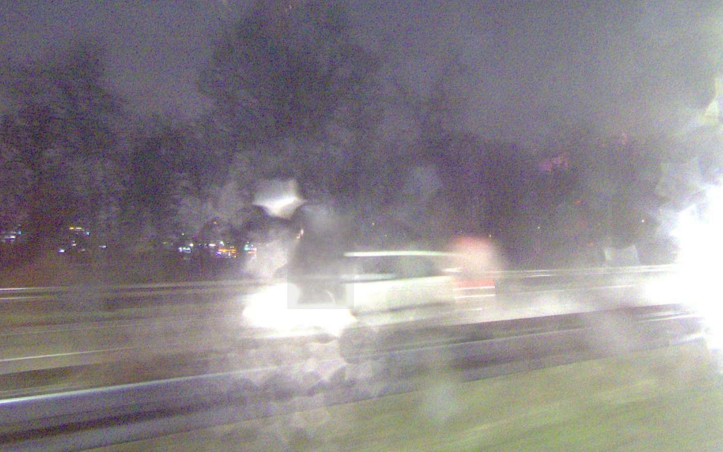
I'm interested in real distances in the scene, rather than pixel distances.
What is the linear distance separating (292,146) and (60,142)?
13079mm

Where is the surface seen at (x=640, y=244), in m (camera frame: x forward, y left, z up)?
(31.71, -17.72, -1.12)

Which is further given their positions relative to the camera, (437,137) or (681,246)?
(681,246)

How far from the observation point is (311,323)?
8.49 metres

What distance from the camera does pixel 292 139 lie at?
2917 centimetres

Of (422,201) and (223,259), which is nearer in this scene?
(422,201)

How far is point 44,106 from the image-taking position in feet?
78.6

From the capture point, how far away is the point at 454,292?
9.06m

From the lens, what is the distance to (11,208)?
29605 mm

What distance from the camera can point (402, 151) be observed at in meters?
28.2

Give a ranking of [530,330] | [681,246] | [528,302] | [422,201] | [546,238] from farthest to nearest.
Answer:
[681,246]
[546,238]
[422,201]
[528,302]
[530,330]

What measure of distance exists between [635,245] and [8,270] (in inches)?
1290

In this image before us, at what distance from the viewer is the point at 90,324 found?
10.8 metres

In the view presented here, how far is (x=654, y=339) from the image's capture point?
516 cm

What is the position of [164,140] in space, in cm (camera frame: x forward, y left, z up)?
(2857, 1113, 462)

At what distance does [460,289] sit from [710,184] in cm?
3610

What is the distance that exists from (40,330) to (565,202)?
22498mm

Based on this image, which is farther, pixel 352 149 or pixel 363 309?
pixel 352 149

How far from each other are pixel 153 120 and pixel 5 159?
19960 mm

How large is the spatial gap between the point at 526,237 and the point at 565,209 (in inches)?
94.2

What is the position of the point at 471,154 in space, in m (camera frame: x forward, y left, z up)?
(28.86, -6.31, 3.94)

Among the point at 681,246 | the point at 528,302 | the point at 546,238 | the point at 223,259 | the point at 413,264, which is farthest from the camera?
the point at 681,246

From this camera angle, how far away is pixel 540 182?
165 ft
